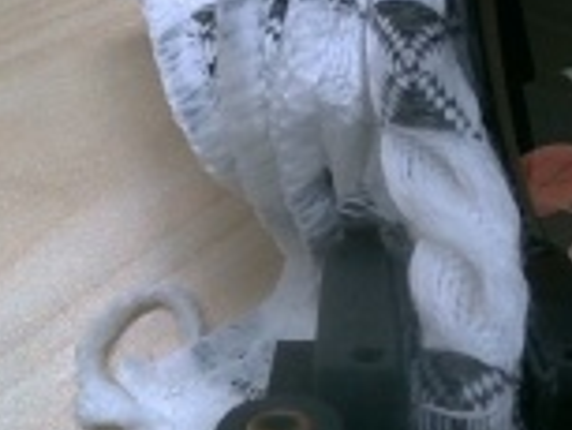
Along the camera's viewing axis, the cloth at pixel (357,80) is 3 inches out.
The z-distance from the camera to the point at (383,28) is 3 inches.
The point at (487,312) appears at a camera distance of 3 inches.
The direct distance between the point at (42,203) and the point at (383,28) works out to 3 inches.
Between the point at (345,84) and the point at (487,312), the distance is 1 inch.
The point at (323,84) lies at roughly 3 inches from the camera.
